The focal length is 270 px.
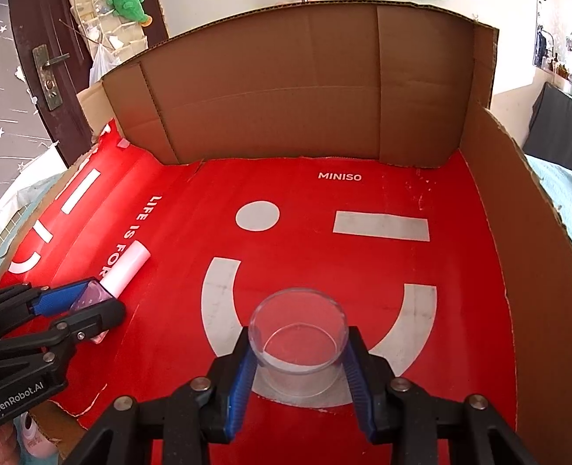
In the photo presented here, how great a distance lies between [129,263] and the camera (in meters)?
0.17

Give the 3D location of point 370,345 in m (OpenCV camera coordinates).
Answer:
(0.042, 0.055, 0.120)

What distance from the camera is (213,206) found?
0.21m

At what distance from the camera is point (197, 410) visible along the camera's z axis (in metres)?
0.06

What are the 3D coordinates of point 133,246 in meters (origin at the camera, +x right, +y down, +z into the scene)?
(-0.110, 0.007, 0.171)

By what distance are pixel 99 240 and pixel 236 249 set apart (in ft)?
0.49

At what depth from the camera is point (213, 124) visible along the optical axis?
236mm

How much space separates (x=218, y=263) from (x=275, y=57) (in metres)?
0.16

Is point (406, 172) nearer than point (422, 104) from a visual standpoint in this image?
No

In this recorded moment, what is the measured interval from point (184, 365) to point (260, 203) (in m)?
0.13

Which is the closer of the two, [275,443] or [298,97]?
[275,443]

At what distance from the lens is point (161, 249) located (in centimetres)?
18.9

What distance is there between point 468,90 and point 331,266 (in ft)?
0.55

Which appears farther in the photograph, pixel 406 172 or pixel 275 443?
pixel 406 172

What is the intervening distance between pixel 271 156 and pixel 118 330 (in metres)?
0.20

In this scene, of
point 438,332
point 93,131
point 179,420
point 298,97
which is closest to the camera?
point 179,420

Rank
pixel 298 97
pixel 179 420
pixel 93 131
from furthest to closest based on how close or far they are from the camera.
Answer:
pixel 93 131
pixel 298 97
pixel 179 420

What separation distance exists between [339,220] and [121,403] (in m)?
0.16

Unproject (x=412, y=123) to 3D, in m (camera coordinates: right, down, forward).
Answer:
(0.096, -0.089, 0.182)

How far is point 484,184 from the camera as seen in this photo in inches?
5.29

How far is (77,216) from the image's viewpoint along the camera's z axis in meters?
0.21

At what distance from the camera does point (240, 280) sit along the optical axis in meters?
0.16

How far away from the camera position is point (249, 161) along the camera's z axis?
0.825 feet
